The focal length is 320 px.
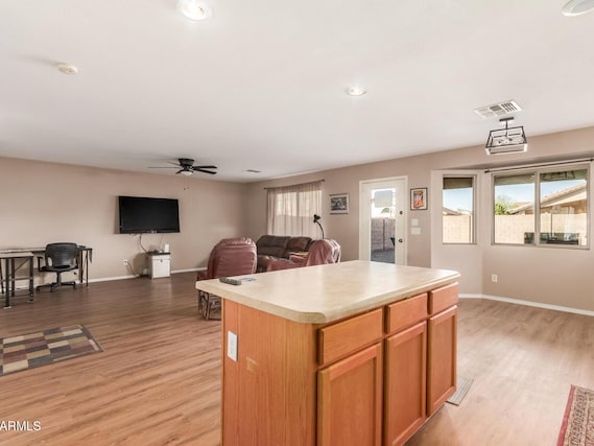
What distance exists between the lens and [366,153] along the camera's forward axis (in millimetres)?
5411

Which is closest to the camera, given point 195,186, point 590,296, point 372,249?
point 590,296

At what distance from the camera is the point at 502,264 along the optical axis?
5043mm

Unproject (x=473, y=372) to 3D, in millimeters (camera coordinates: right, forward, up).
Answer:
(1522, 2707, -1286)

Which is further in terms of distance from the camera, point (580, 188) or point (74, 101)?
point (580, 188)

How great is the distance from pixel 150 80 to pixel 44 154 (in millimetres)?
4339

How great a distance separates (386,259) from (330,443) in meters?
5.03

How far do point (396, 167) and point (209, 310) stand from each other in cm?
404

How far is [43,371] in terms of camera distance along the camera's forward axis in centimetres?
273

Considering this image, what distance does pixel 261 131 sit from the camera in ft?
13.7

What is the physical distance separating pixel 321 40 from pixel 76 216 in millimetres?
6746

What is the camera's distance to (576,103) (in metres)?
3.10

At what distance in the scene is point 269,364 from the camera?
1377 millimetres

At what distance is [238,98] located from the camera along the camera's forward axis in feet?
10.1

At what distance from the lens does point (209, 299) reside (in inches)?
163

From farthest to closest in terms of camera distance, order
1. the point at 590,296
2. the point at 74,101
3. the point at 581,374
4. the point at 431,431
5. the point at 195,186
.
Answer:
the point at 195,186
the point at 590,296
the point at 74,101
the point at 581,374
the point at 431,431

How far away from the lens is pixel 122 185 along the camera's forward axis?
23.9 ft

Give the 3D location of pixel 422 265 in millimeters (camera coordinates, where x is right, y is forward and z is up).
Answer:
(2128, 5338, -725)

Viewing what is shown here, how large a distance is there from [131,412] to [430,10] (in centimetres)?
311

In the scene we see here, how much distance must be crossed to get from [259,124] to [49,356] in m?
3.22

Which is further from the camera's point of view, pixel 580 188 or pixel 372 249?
pixel 372 249

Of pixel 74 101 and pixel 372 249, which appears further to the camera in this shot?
pixel 372 249

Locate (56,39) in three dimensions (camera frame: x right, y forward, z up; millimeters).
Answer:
(-1558, 2071, 1194)
